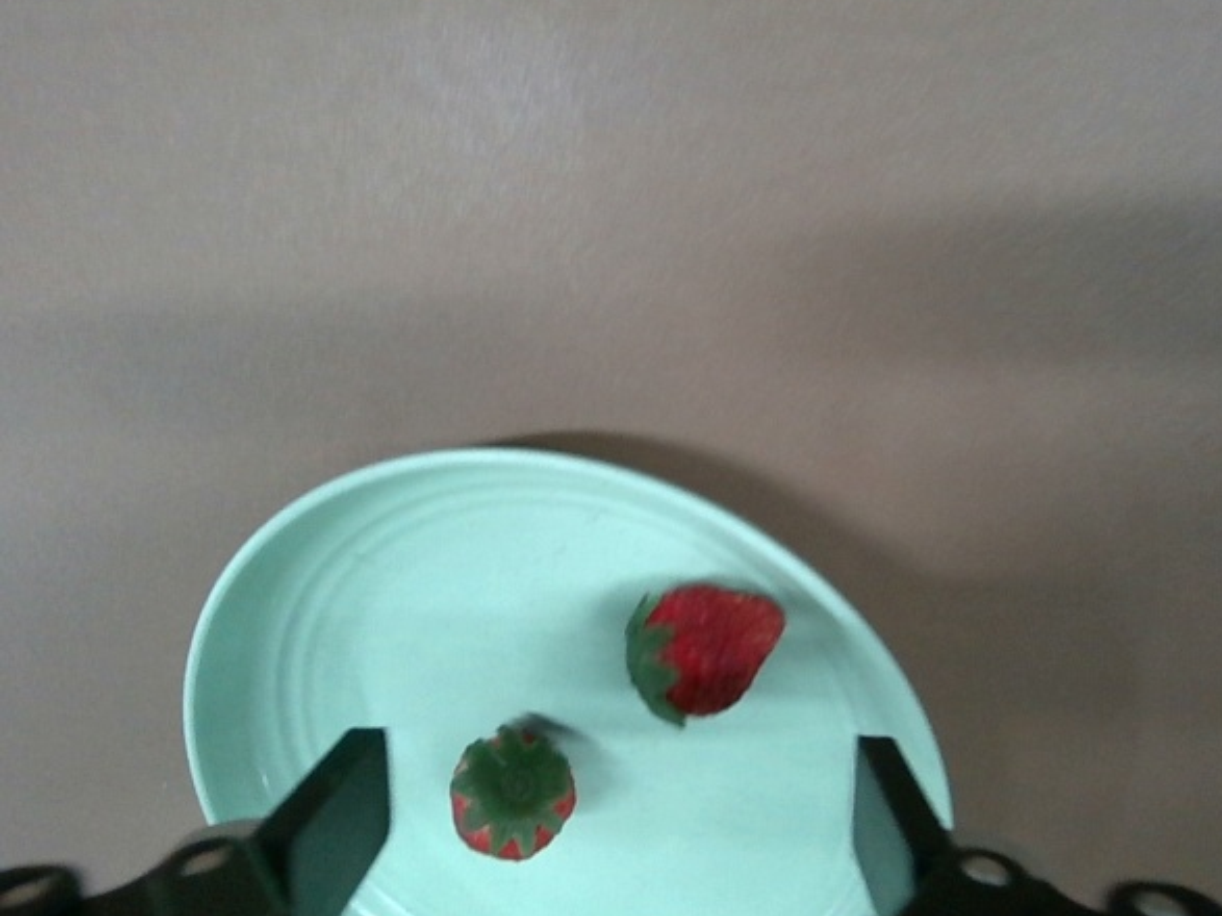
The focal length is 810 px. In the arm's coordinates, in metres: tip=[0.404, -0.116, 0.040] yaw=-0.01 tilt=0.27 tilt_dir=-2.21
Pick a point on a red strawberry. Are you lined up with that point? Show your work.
Red strawberry: at (700, 640)
Going straight down, the gripper lands at: (642, 721)
Offset right in the image: about 0.014 m
Offset up in the image: about 0.022 m
Image right, in the arm's axes = (cos(yaw), sin(yaw)) = (cos(-0.01), sin(-0.01)) = (1.000, -0.010)
Image up, in the arm's axes = (-sin(yaw), cos(yaw)) = (0.010, 1.000)
Move = offset right * image right + offset up * image up = 0.014 * (1.000, -0.010) + 0.022 * (0.010, 1.000) = (0.014, 0.022) m
Target = tip + move = (0.404, -0.116) + (0.014, 0.022) = (0.418, -0.094) m
Length of the move = sqrt(0.014^2 + 0.022^2) = 0.026 m
Lined up (within 0.02 m)? 0.026 >= 0.02, so no
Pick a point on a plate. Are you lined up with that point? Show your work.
Plate: at (442, 594)
Going straight down, the gripper lands at: (642, 721)
Offset right in the image: about -0.057 m
Offset up in the image: about 0.017 m
Image right, in the arm's axes = (cos(yaw), sin(yaw)) = (cos(-0.01), sin(-0.01)) = (1.000, -0.010)
Image up, in the arm's axes = (-sin(yaw), cos(yaw)) = (0.010, 1.000)
Move = offset right * image right + offset up * image up = -0.057 * (1.000, -0.010) + 0.017 * (0.010, 1.000) = (-0.057, 0.018) m
Target = tip + move = (0.404, -0.116) + (-0.057, 0.018) = (0.347, -0.098) m
Length of the move = sqrt((-0.057)^2 + 0.018^2) = 0.060 m
Lined up (within 0.02 m)? 0.060 >= 0.02, so no
